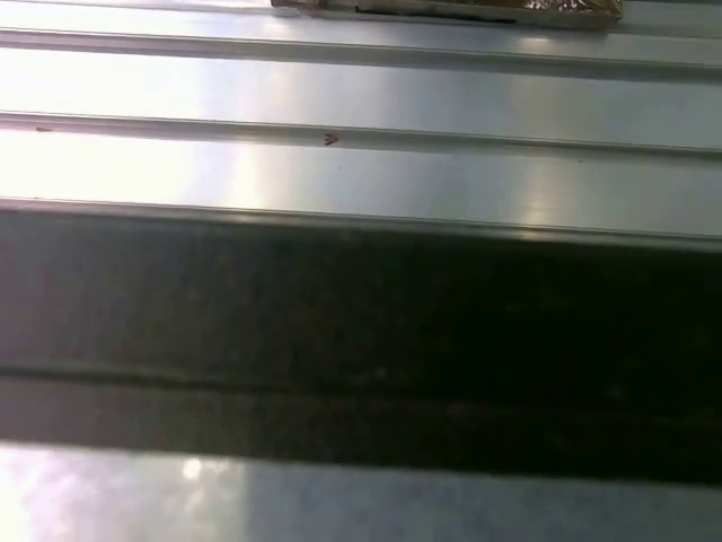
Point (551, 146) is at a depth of 20 centimeters.
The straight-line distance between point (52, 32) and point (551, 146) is 24 centimeters.
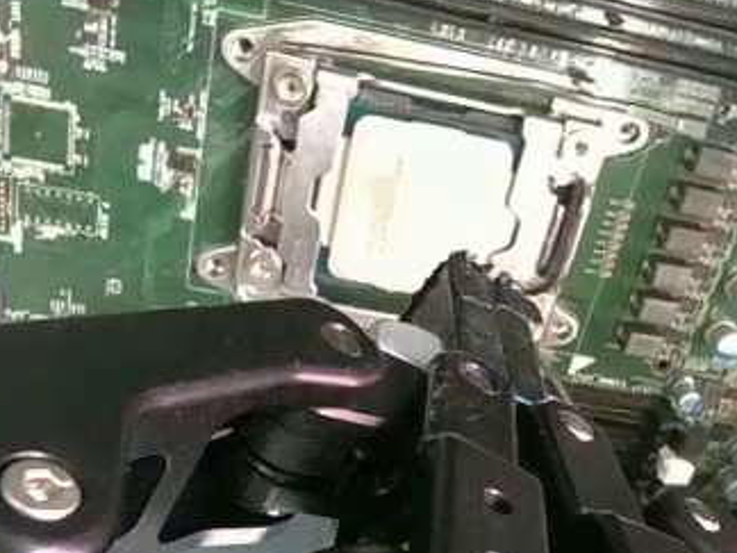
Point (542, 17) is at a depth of 21 centimeters.
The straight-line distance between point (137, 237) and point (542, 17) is 11 centimeters.
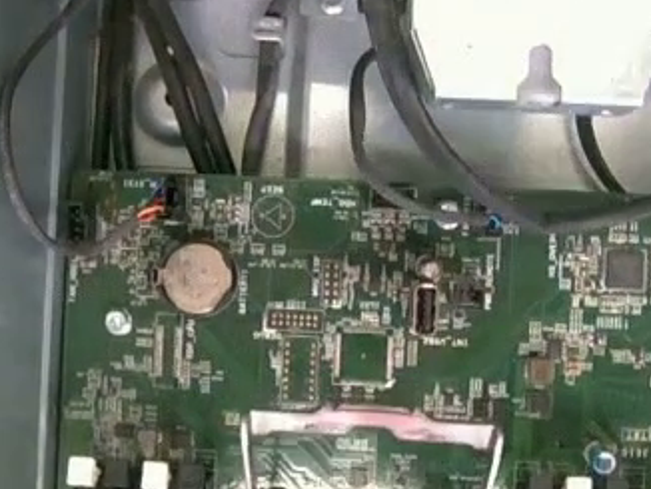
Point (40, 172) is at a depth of 22 centimeters.
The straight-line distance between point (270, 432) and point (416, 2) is 13 centimeters.
